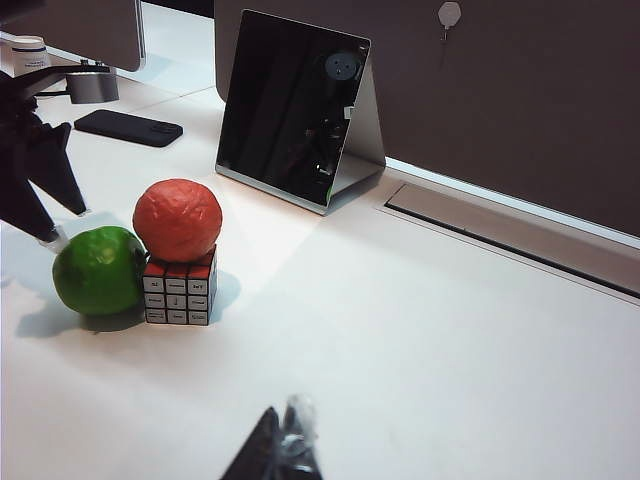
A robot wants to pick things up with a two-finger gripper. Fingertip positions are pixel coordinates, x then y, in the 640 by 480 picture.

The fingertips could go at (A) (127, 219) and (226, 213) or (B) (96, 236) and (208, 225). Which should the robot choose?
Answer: A

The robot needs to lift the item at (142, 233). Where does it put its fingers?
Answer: [[123, 225], [230, 218]]

